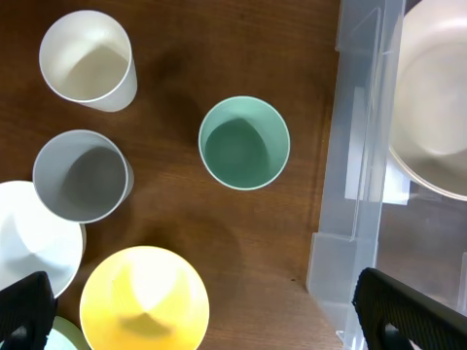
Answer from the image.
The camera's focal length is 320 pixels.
**If this photo were flipped top-to-bottom, would the white cup at [87, 58] be to the left or right of the green cup at [243, 141]?**
left

**Sharing only one half of the picture, right or left, which half would mostly leave out the white cup at [87, 58]?**
right

**For a vector drawn from the grey cup at [81, 175] to the green cup at [243, 141] in image coordinates, does its horizontal component point right or left?**
right

